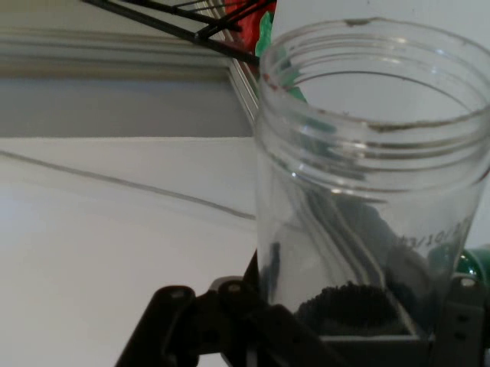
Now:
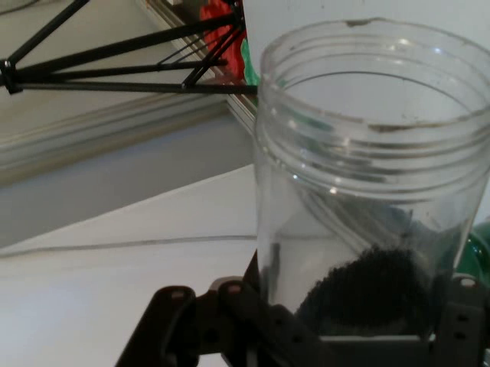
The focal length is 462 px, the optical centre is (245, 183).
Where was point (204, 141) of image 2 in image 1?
[196, 99]
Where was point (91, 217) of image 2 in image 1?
[60, 137]
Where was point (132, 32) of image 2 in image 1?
out of view
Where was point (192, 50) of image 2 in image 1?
[208, 5]
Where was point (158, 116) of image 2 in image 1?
[157, 60]
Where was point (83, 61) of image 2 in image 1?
out of view
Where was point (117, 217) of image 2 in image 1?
[87, 145]
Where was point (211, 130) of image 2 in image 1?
[205, 91]
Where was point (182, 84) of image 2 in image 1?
[196, 34]
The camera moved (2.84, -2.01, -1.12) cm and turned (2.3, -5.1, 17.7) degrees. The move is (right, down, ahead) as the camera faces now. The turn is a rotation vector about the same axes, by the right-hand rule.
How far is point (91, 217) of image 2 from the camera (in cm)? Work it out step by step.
In image 1: (60, 137)
Lens distortion: small
Without the rotation = (60, 137) rotated by (-2.3, 5.1, -17.7) degrees = (104, 207)
Parallax in x = 104 − 91 = 13 px
Pixels from centre = 104 − 245 = -141 px
Depth = (focal length × move right − pixels from centre × move ahead) / parallax = (462 × 2.84 − (-141) × (-1.12)) / 13 = (1312.08 − 157.92) / 13 = 1154.16 / 13 = 88.8 cm
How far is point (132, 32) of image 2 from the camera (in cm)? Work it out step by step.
In image 1: out of view, so can't triangulate
Estimated depth ≈ 184.8 cm
